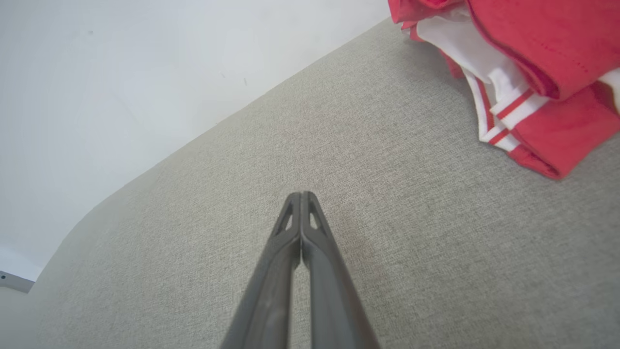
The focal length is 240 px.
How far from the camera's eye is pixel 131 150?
633 mm

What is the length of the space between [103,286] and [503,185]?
1.245ft

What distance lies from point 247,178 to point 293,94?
0.499 ft

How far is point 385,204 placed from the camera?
0.499 ft

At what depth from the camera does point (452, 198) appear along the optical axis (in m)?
0.135

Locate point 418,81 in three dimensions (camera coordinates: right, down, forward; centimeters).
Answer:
(9.4, -9.6, 20.3)

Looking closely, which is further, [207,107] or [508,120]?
[207,107]

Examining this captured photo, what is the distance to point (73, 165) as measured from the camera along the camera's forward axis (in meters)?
0.642

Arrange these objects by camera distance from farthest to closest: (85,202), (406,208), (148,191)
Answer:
(85,202) > (148,191) > (406,208)

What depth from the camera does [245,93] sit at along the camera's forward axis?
570 mm

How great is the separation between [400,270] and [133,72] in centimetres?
66.3

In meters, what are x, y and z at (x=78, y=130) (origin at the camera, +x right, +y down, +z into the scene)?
(-0.590, -0.158, 0.581)

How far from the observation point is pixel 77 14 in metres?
0.429

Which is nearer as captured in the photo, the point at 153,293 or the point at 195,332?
the point at 195,332

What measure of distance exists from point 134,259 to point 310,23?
52.2 cm

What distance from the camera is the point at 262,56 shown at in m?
0.521

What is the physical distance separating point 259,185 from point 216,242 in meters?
0.063

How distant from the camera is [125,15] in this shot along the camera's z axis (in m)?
0.443

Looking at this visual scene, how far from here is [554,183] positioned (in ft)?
0.377

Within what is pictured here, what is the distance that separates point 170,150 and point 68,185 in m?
0.352

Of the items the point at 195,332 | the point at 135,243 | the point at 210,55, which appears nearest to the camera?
the point at 195,332

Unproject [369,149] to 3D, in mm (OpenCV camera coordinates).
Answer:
(47, -34, 184)

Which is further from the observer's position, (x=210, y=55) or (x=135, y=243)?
(x=210, y=55)
